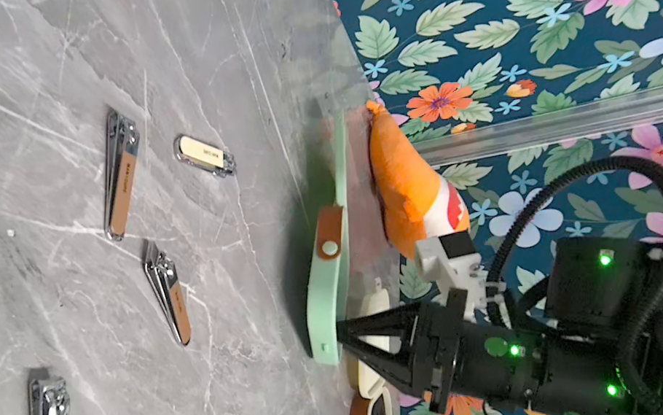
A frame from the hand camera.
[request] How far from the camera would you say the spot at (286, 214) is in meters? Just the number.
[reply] 0.431
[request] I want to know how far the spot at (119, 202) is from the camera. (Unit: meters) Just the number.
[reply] 0.219
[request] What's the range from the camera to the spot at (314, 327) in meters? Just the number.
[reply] 0.421
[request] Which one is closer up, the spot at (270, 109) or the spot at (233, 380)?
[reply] spot at (233, 380)
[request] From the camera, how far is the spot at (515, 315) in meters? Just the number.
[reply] 0.426
